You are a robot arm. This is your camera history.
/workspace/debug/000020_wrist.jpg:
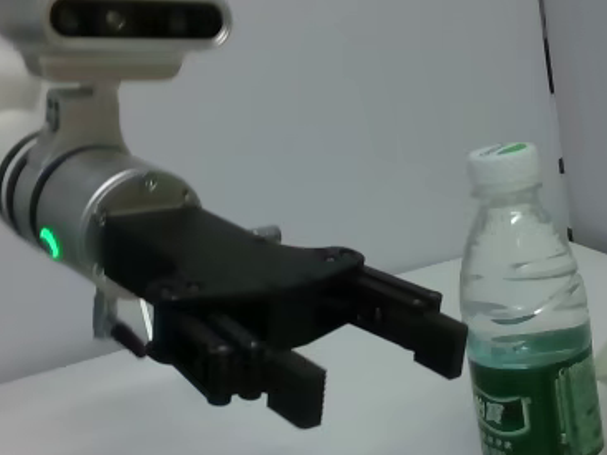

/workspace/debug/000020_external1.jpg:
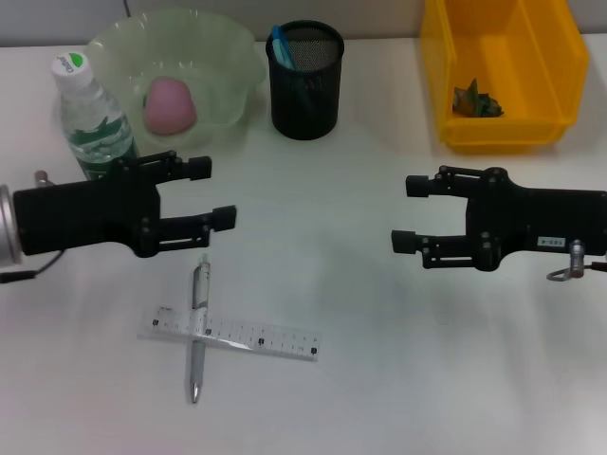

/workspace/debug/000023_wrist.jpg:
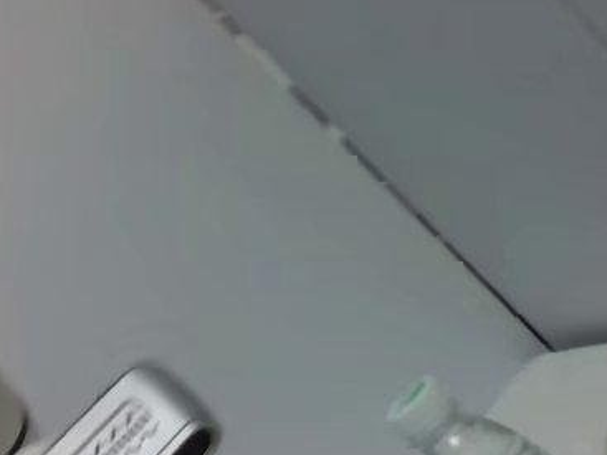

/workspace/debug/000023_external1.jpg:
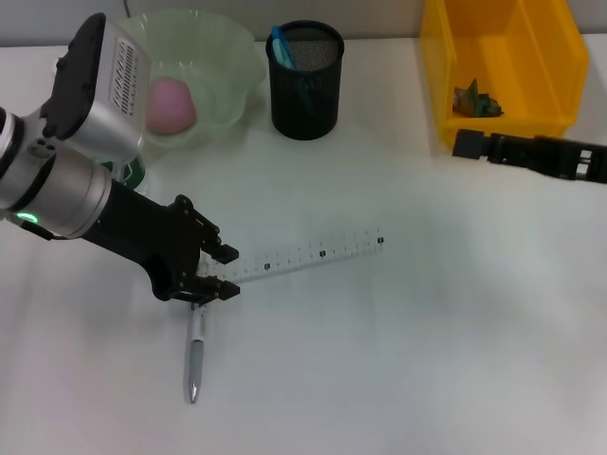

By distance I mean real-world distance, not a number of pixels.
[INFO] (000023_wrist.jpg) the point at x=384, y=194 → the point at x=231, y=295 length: 180 mm
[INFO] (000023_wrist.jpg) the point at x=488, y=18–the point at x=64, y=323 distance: 454 mm
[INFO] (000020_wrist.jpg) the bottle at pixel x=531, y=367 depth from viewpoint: 447 mm
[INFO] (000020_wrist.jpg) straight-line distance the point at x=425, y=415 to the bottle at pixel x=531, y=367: 174 mm
